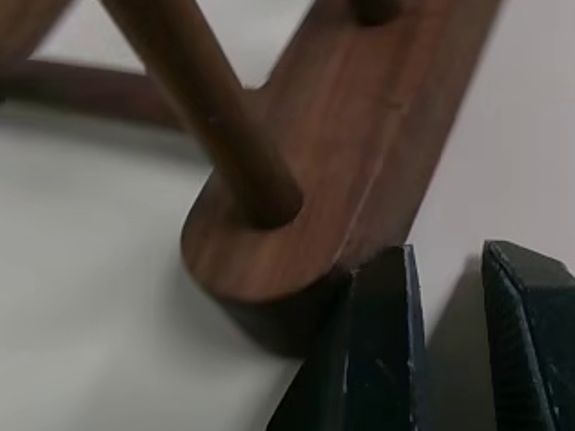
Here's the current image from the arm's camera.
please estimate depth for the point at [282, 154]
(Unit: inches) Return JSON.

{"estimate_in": 3.6}

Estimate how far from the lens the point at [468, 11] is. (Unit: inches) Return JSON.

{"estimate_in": 4.4}

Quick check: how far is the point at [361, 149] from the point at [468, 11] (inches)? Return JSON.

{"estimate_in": 1.3}

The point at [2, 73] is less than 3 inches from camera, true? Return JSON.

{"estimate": false}

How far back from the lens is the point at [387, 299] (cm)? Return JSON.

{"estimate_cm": 7.7}

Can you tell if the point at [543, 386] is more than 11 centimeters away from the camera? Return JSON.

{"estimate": false}

